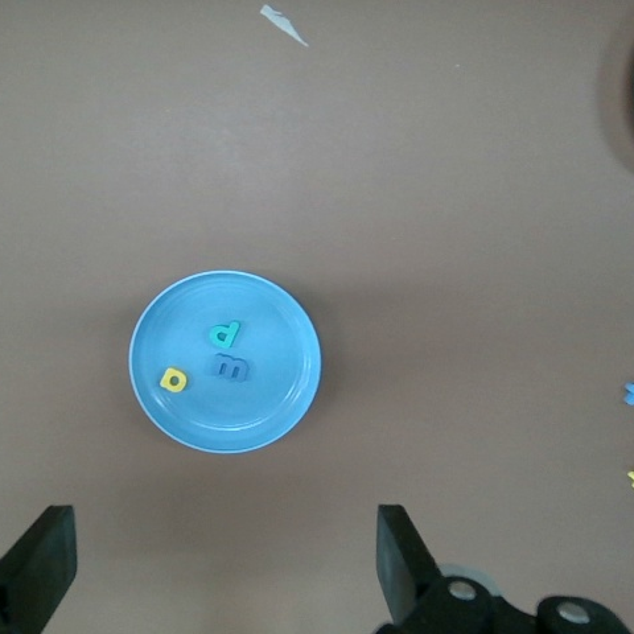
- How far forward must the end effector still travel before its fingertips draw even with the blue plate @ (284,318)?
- about 0.38m
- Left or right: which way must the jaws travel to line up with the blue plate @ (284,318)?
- right
